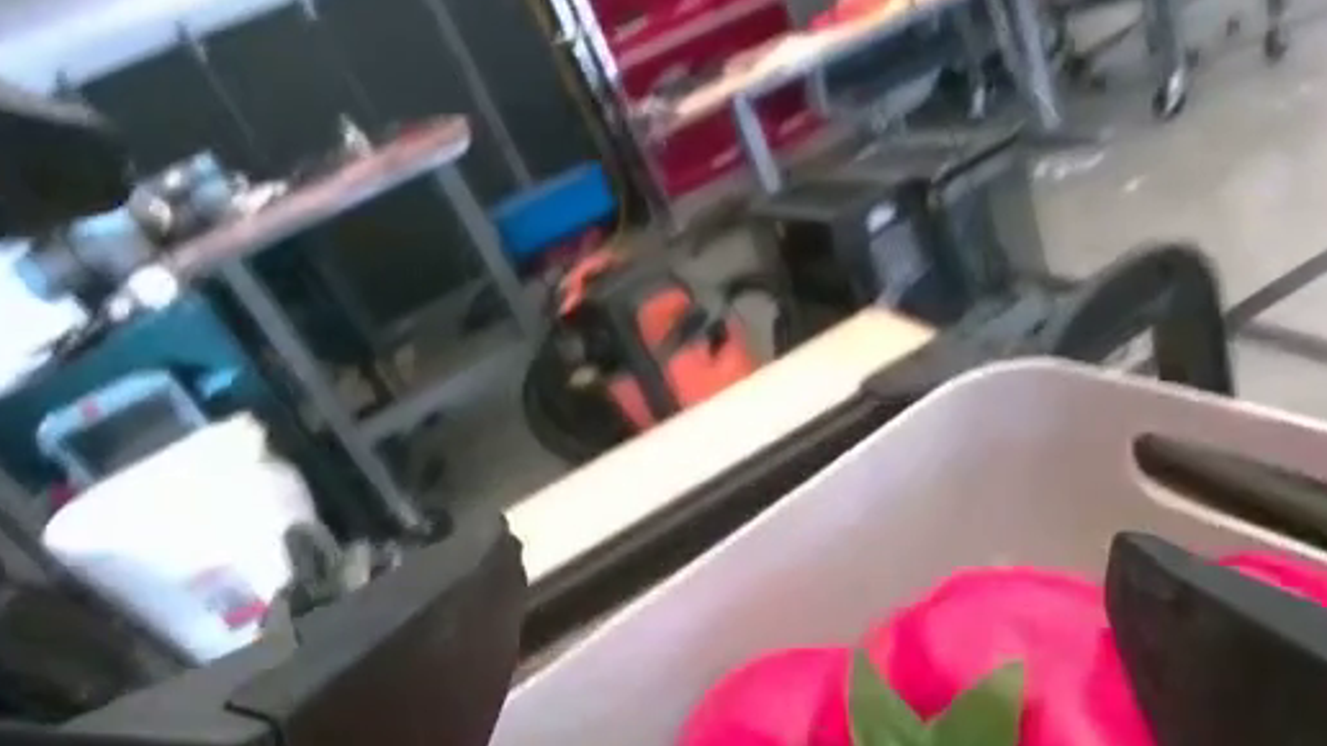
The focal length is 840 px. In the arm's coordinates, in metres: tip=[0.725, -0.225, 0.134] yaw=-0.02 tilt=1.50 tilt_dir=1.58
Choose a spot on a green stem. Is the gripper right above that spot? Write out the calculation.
Green stem: at (952, 721)
Going straight down, the gripper lands at: (905, 705)
Offset right in the picture ≈ 0.006 m
Offset up in the picture ≈ -0.005 m
Picture right, in the arm's axes = (cos(yaw), sin(yaw)) = (cos(-0.02), sin(-0.02)) = (1.000, -0.020)
Picture up, in the arm's axes = (-sin(yaw), cos(yaw)) = (0.020, 1.000)
Move = offset right × picture right + offset up × picture up = 0.006 × (1.000, -0.020) + (-0.005) × (0.020, 1.000) = (0.006, -0.005) m
Goal = tip + move = (0.725, -0.225) + (0.006, -0.005) = (0.731, -0.230) m
Length of the move = √(0.006² + (-0.005)²) = 0.008 m
Lined up (within 0.02 m)? 0.008 < 0.02, so yes
